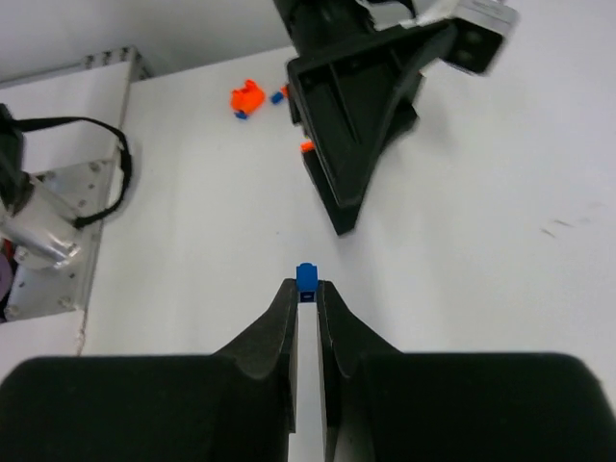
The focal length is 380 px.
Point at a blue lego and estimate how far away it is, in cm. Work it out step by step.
Location: (306, 278)
Edge pixels: (307, 263), (307, 301)
Apparent size = 301 - 263 = 38 px
True size ≈ 1.5 cm
Depth = focal length × true size / apparent size = 380 × 1.5 / 38 = 15.0 cm
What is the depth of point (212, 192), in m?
0.44
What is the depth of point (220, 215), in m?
0.42
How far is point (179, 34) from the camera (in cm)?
60.2
